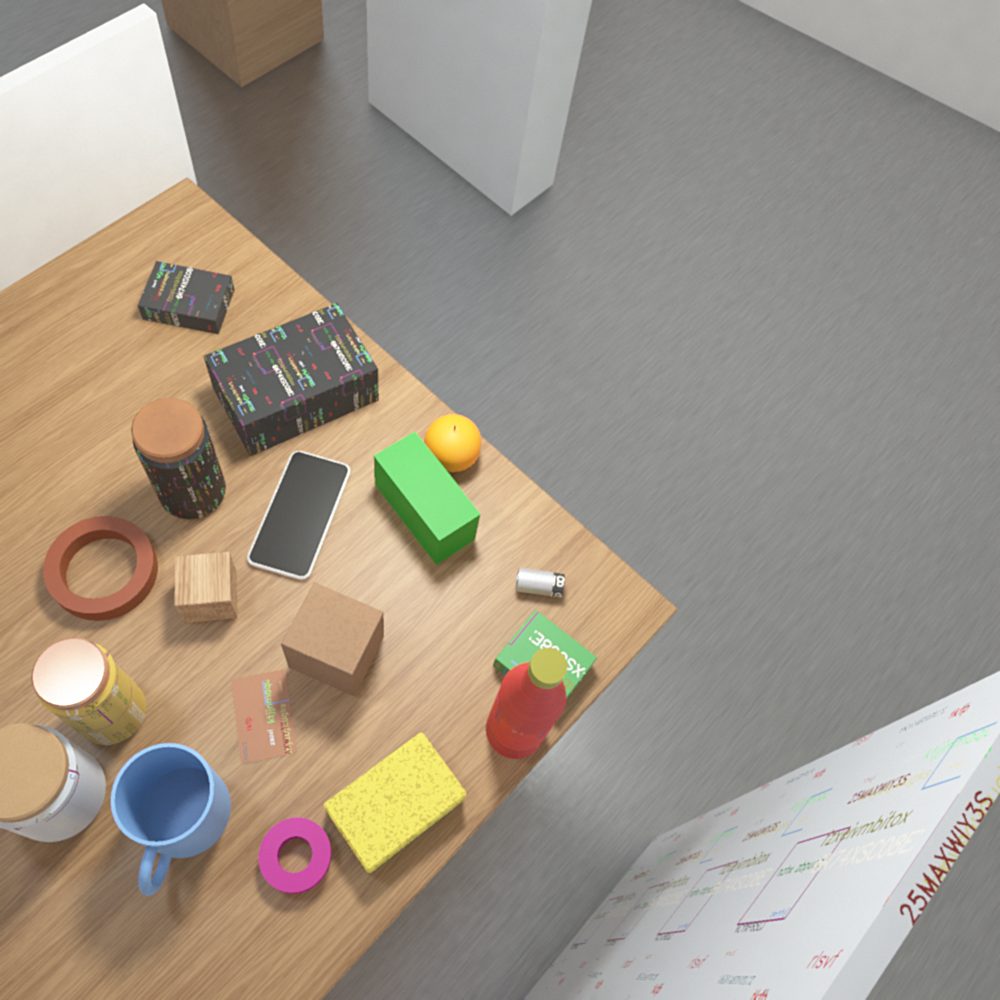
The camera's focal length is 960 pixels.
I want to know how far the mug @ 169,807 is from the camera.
907 millimeters
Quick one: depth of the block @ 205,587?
954 millimeters
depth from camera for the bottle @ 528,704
819 millimeters
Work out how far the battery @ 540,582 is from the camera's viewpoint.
1024 millimeters
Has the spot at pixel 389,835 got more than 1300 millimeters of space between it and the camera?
no
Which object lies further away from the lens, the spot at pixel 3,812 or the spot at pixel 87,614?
the spot at pixel 87,614
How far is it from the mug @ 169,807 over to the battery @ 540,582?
426 millimeters
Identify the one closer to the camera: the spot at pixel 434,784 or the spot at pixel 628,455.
the spot at pixel 434,784
